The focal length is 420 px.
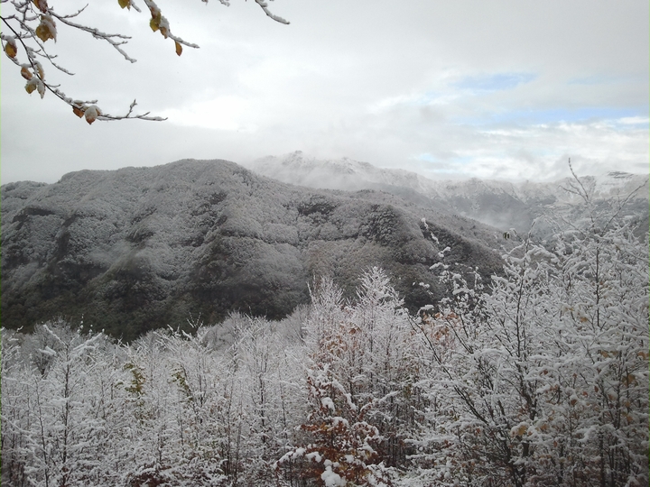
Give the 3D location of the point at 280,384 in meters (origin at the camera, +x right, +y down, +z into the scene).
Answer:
(-1.44, 4.55, 13.61)

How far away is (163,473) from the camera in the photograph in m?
9.93

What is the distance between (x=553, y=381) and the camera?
522 cm

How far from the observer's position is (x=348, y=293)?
74.9 metres

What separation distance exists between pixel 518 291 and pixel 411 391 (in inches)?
307

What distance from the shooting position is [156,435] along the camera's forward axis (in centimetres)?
1066

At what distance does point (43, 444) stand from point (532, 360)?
1094cm

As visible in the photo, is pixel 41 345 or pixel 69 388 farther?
pixel 41 345

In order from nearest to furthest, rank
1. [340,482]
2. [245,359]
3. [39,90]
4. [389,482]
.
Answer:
[39,90], [340,482], [389,482], [245,359]

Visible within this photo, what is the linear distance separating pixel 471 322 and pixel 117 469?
10.6 metres

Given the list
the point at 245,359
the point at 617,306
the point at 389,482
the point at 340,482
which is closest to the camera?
the point at 617,306

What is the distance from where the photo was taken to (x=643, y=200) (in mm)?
5356

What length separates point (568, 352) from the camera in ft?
17.3

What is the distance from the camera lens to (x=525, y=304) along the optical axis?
243 inches

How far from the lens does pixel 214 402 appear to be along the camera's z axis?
1171 centimetres

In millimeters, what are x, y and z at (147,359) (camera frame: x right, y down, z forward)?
(-8842, 5793, 21107)

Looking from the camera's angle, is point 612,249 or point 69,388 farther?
point 69,388

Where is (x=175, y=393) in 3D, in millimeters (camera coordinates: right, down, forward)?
(-4498, 4532, 12748)

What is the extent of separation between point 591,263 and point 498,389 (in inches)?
82.7

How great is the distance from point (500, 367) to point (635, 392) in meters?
1.43

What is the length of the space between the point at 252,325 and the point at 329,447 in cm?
919

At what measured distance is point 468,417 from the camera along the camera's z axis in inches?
229

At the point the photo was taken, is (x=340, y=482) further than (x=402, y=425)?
No
